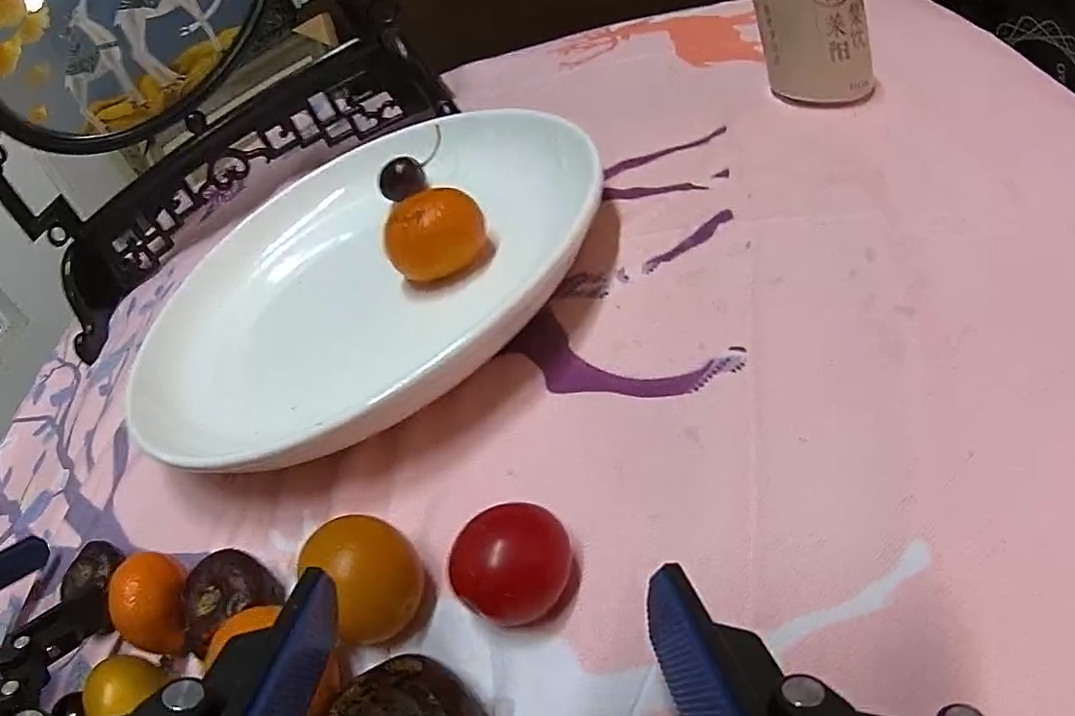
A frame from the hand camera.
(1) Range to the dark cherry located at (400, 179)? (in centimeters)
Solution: about 30.4 centimeters
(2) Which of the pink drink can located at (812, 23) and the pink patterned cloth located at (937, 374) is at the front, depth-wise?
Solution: the pink patterned cloth
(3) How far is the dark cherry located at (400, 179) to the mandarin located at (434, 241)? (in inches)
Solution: about 3.8 inches
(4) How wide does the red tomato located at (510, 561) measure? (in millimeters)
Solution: about 32 millimeters
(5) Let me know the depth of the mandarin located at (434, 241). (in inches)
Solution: about 9.2 inches
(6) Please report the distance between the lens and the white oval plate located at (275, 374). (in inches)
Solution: about 10.4 inches
